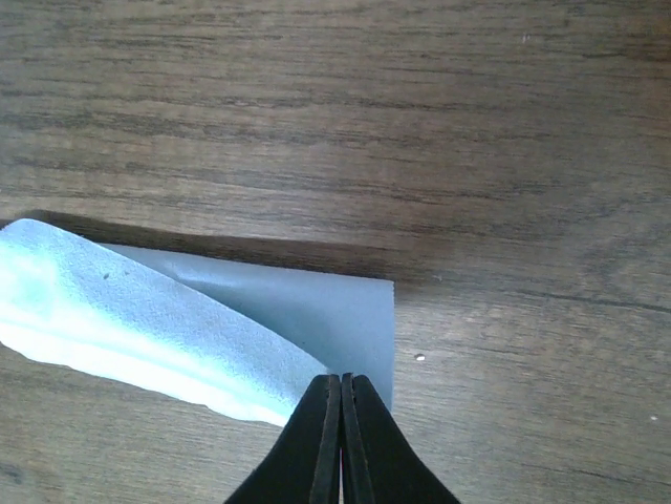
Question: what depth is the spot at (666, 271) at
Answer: 11.2 centimeters.

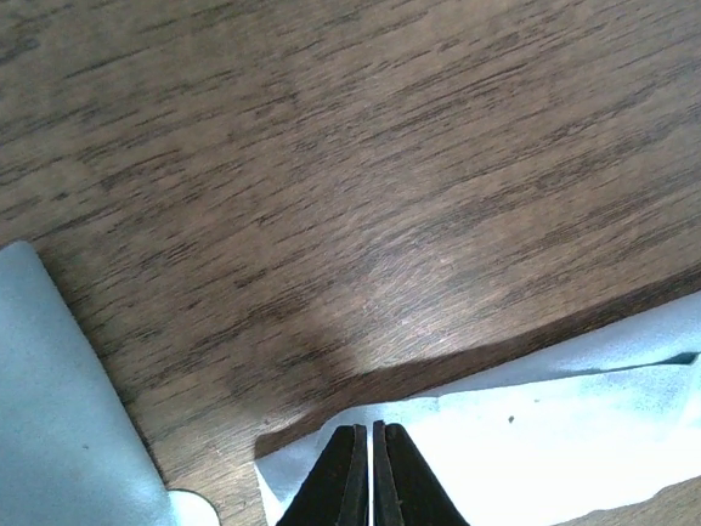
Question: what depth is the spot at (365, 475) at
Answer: 7.5 centimeters.

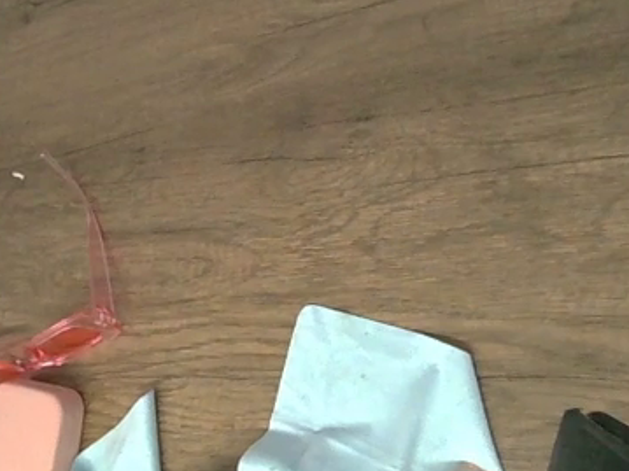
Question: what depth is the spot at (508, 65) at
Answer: 39.8 centimeters.

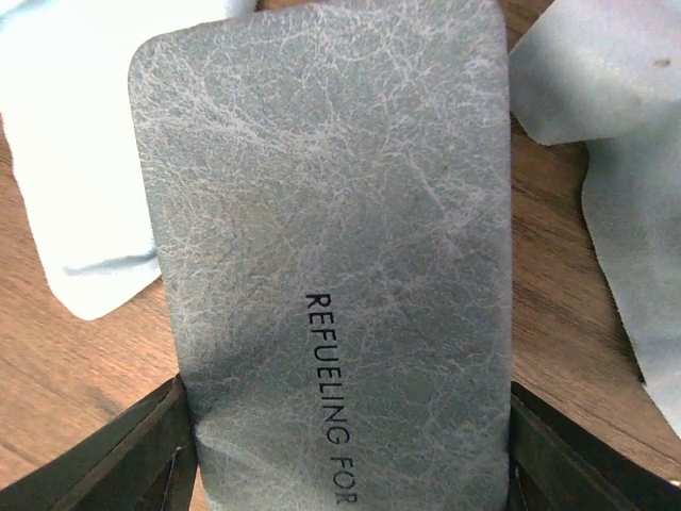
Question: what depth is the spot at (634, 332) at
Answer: 10.6 centimeters.

